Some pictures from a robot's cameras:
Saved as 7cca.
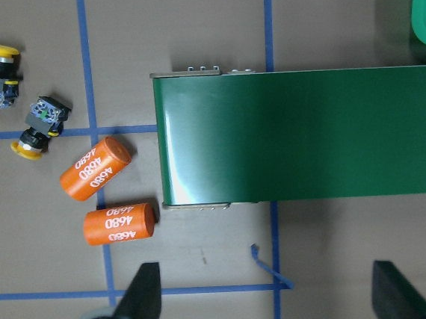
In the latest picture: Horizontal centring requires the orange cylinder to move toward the right.
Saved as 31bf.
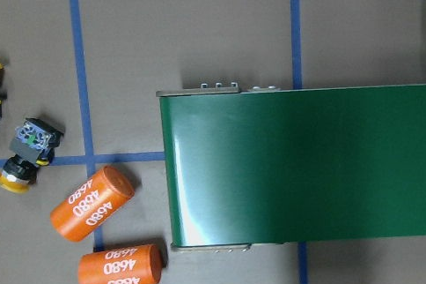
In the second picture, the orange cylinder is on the left.
